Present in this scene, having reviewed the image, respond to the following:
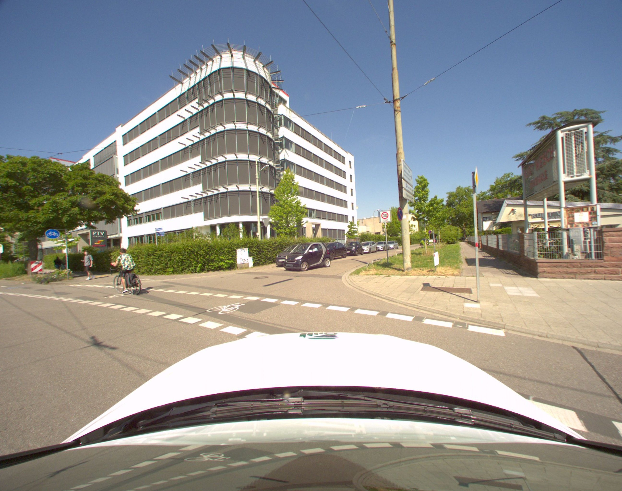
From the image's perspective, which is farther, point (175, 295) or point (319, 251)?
point (319, 251)

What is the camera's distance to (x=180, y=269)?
14474mm

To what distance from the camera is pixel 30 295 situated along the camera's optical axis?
879 cm

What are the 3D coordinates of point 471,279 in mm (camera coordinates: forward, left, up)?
(7222, -4837, -1083)

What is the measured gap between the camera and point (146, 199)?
31.9 meters

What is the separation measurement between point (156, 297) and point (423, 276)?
28.9 ft

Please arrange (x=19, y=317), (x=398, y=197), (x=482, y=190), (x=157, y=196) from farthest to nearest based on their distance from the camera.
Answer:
(x=482, y=190) > (x=157, y=196) > (x=398, y=197) > (x=19, y=317)

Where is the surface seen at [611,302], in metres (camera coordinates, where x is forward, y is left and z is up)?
(4.54, -5.78, -1.12)

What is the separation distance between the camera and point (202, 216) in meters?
25.3

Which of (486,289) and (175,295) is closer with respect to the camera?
(486,289)

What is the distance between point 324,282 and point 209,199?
20.9 metres

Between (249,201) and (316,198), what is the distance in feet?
55.4

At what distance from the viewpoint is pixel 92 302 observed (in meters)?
6.89

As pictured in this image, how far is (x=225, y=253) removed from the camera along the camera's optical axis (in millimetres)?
15205

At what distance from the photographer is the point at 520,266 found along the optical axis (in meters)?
8.83

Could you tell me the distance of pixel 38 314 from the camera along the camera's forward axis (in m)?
5.79

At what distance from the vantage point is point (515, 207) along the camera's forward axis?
20038 millimetres

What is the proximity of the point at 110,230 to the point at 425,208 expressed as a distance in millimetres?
45524

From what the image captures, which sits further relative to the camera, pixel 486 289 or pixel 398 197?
pixel 398 197

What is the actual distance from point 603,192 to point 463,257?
4305 cm

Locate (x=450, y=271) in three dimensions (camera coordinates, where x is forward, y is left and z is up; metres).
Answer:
(8.47, -4.91, -1.00)

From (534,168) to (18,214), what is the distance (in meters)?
27.3

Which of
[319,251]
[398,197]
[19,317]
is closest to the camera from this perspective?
[19,317]
